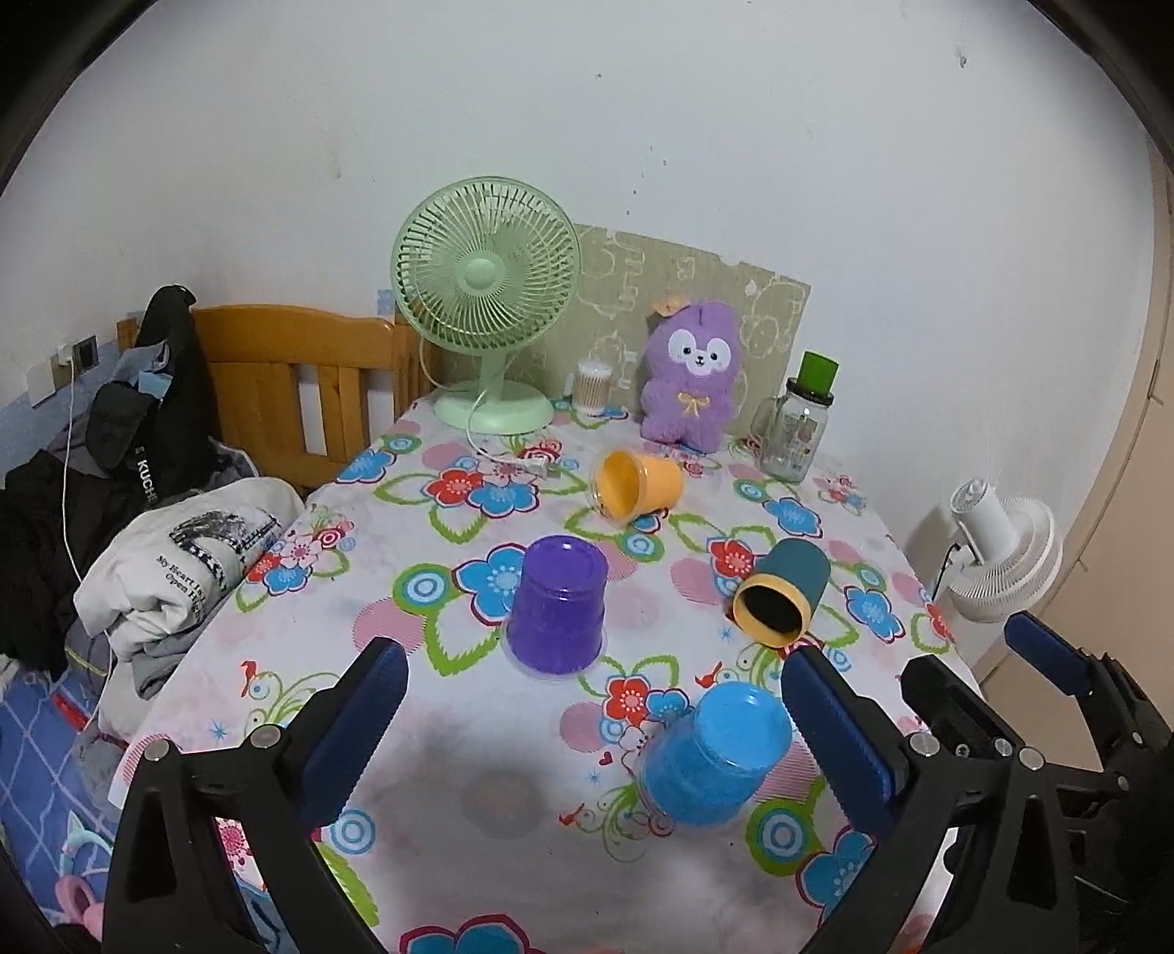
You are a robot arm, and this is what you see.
Comparing the purple plush toy with the purple cup at (556, 617), which is smaller in real life?
Options: the purple plush toy | the purple cup
the purple cup
Thinking about the green lid, would the purple cup at (556, 617) need to go farther away from the camera or closer to the camera to end up in the same spot?
Options: closer | farther
farther
Would a person carrying the green lid over to the orange cup at (633, 485) have to move it toward the right or the left side of the photo?
Options: left | right
left
Direction check: does moving the purple cup at (556, 617) to the green lid mean going left or right in the image?
Options: left | right
right
Seen from the camera, does the purple plush toy appear farther or closer than the purple cup at (556, 617)?
Options: closer | farther
farther
Is the orange cup at (633, 485) narrow enough relative to a 4.7 centimeters gripper opening?
Options: Yes | No
No
versus the purple cup at (556, 617), is the orange cup at (633, 485) farther or closer in camera depth?
Options: closer | farther
farther
Direction in the image for moving the green lid to the purple cup at (556, 617)? Answer up or down.
Options: up | down
down
